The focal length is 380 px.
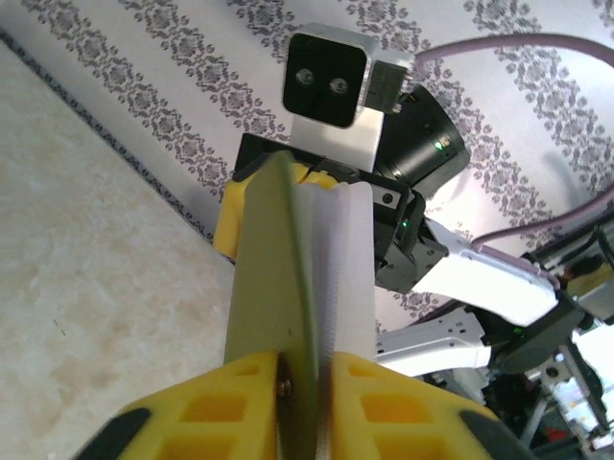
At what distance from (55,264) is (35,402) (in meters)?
0.162

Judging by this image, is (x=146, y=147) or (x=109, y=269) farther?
(x=146, y=147)

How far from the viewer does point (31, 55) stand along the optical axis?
2.236 ft

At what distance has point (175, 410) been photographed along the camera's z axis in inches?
2.55

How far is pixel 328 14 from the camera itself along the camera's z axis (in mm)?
599

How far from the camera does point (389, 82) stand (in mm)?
185

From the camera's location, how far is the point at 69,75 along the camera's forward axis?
689 millimetres

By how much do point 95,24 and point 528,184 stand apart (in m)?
0.813

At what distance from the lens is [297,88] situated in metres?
0.194

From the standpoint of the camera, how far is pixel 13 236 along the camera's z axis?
0.425 metres

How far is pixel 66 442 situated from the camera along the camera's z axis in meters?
0.344

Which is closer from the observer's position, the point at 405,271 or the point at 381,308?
the point at 405,271

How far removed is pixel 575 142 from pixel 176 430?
2.538ft

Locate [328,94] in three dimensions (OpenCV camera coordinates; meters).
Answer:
(0.014, -0.070, 0.191)

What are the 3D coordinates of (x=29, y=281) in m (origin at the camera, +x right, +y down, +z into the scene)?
(-0.296, 0.053, 0.407)

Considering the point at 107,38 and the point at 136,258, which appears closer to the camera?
the point at 136,258

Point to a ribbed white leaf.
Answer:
[341, 277]

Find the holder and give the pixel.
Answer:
(274,260)

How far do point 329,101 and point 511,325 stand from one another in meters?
0.382
